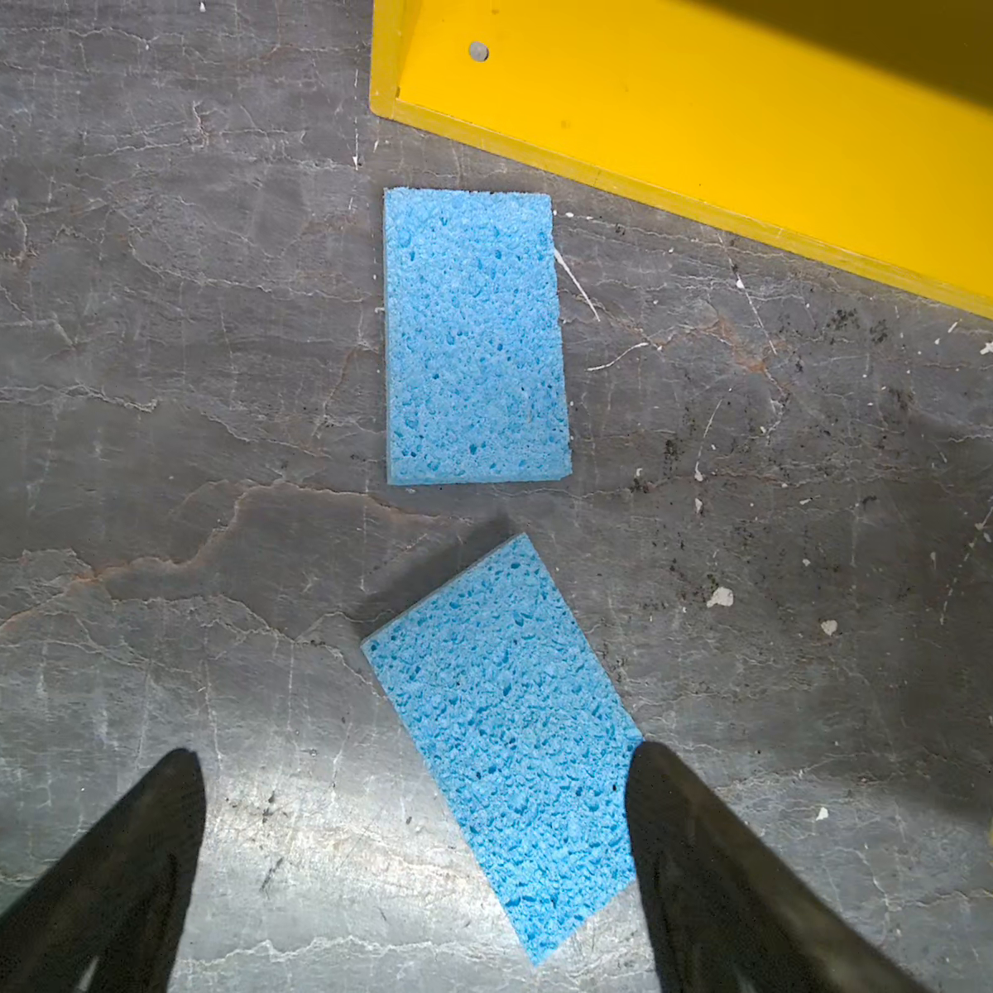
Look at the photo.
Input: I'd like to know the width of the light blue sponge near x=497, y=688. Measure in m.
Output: 0.07 m, roughly.
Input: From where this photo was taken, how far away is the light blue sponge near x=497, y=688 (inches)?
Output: Its depth is about 8 in.
